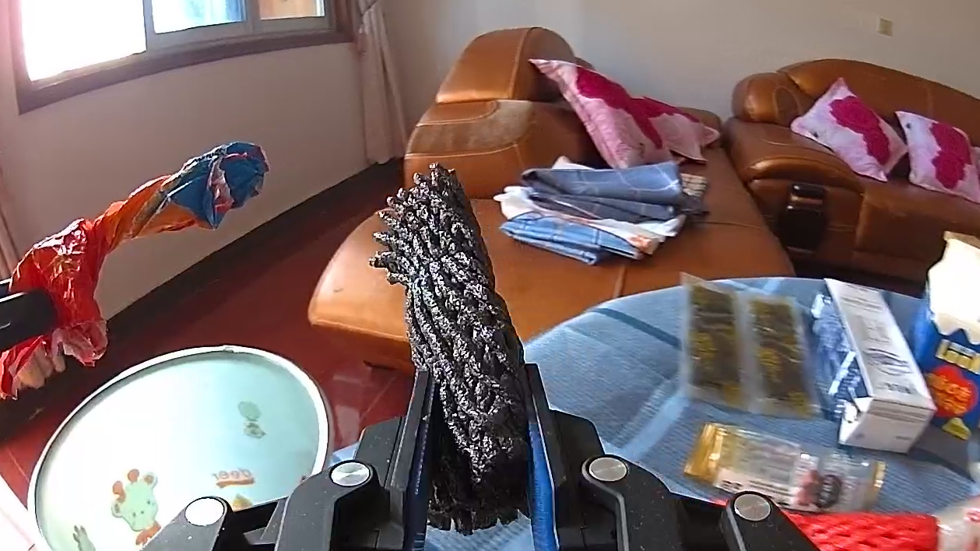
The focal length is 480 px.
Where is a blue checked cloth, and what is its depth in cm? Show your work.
Location: (578, 241)
Edge pixels: (512, 219), (621, 255)
Size in the image = sqrt((621 - 512)**2 + (255 - 219)**2) = 115 px
True size ~ 23.4 cm
Distance = focal length * true size / size in the image = 480 * 23.4 / 115 = 97.7 cm
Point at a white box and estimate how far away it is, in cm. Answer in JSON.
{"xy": [872, 389], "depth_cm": 18.5}
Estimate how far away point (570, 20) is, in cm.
234.3
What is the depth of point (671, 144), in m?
1.636
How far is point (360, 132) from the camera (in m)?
2.643
